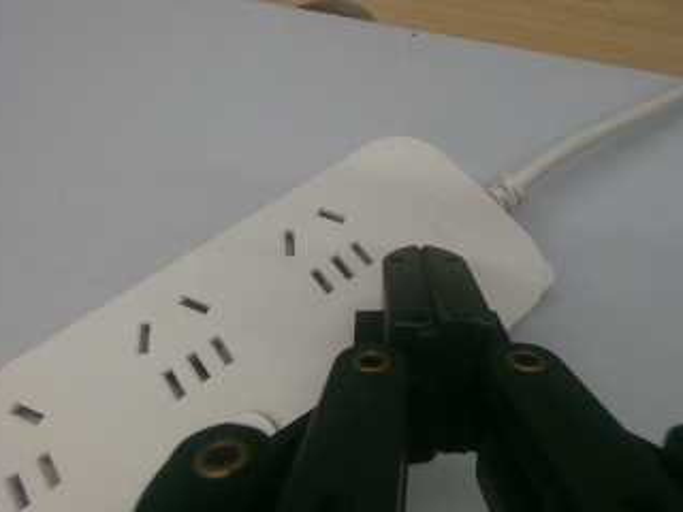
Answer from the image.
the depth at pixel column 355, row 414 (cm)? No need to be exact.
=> 6 cm
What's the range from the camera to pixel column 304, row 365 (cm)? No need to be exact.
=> 12 cm
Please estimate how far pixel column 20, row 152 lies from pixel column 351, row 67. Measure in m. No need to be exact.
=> 0.14 m
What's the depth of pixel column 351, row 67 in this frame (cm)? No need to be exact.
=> 21 cm
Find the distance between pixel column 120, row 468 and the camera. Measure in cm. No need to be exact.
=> 11 cm
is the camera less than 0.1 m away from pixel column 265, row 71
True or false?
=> false
